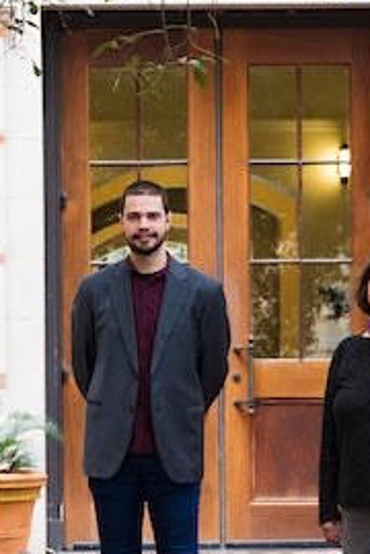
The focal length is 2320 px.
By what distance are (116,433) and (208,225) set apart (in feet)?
16.6

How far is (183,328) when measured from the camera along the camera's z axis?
9.06 meters

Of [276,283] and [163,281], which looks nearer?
[163,281]

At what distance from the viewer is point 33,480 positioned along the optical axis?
13.0 meters

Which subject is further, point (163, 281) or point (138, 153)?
point (138, 153)

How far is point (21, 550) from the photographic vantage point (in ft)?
43.1

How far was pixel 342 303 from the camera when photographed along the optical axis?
45.9 feet

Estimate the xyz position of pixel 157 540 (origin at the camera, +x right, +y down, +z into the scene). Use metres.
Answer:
(-0.11, 1.03, 9.10)

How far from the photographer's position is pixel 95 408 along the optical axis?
9.10 m

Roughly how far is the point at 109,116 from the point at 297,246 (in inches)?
54.0

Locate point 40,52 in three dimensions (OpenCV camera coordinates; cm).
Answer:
(-86, -133, 1372)

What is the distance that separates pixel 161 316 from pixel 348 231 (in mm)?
5072

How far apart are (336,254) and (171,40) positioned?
1.64m

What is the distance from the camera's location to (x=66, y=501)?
548 inches

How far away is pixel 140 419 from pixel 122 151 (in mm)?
5087

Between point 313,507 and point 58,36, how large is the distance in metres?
3.21

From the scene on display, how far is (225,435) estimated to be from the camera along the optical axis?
13900 millimetres

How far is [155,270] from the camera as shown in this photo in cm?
917

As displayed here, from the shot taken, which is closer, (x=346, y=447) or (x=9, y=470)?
(x=346, y=447)

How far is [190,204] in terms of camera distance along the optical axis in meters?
13.9

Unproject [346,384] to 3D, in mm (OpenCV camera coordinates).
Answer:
(589, 390, 8479)
